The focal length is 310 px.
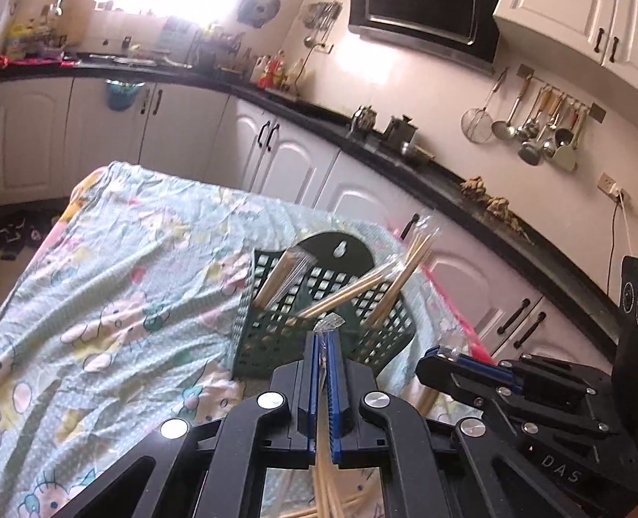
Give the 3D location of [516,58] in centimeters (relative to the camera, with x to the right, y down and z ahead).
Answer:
(89.0, -92.0, 94.2)

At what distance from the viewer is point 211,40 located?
4.843 feet

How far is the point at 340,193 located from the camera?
3.378ft

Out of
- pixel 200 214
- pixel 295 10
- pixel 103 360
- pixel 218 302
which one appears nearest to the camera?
pixel 103 360

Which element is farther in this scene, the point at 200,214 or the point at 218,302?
the point at 200,214

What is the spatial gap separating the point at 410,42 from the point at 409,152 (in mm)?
697

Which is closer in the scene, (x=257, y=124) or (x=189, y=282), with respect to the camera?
(x=189, y=282)

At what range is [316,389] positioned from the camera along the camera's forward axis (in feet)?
0.271

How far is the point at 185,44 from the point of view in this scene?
142.8 centimetres

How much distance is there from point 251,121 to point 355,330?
1291mm

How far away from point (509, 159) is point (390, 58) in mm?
838

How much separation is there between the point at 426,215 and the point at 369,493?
0.739 meters

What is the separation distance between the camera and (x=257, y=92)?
4.366ft

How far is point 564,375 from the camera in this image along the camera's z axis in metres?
0.131

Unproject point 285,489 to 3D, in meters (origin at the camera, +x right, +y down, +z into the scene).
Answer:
(-0.030, 0.208, 0.217)

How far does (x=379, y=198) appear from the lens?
0.928 meters

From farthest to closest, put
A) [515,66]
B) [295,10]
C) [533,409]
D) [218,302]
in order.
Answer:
[295,10]
[515,66]
[218,302]
[533,409]

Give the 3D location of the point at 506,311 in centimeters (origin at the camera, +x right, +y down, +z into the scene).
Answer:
(50.1, 13.5, 69.7)

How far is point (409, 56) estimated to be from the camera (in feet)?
4.260

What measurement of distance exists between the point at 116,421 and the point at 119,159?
4.660 feet

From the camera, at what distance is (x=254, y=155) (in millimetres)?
1326

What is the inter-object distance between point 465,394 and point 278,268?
134 mm

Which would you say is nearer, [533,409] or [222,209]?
[533,409]
